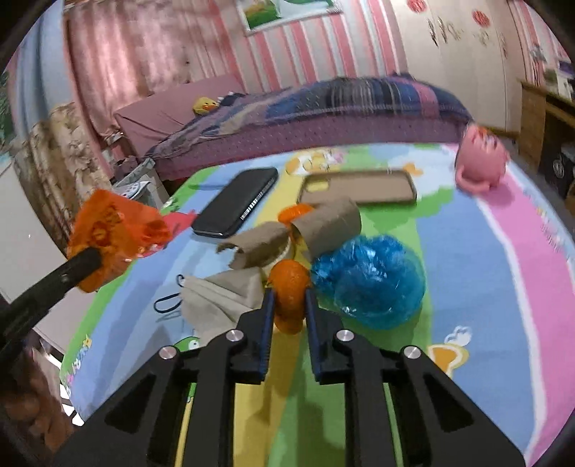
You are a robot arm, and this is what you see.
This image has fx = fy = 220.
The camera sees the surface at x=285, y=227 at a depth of 7.9 in.
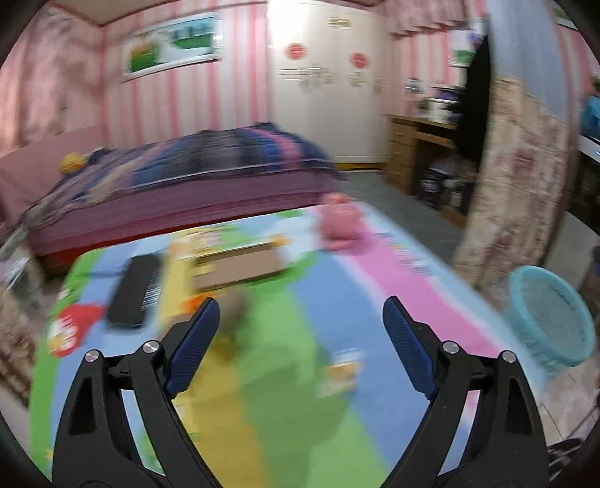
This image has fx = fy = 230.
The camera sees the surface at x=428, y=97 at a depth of 69.6 in.
